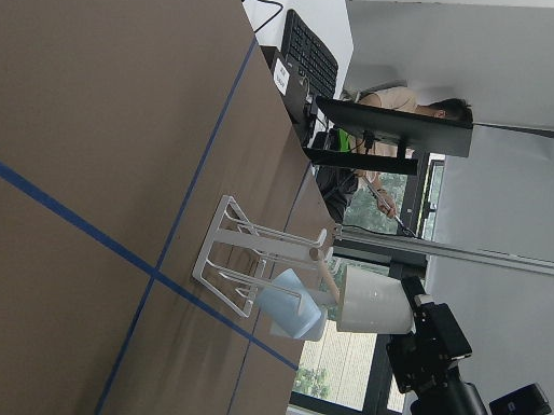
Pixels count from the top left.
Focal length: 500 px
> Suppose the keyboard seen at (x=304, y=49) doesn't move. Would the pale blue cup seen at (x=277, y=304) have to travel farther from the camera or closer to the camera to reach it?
farther
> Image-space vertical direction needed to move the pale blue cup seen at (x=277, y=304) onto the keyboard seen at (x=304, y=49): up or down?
up
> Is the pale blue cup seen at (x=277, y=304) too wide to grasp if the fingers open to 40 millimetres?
Yes
